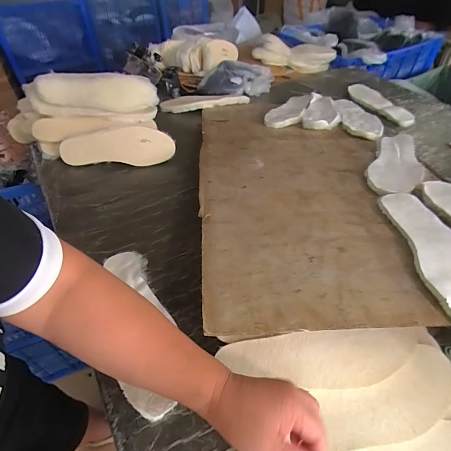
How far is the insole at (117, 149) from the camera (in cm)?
76.5
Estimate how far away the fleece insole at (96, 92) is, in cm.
76.6
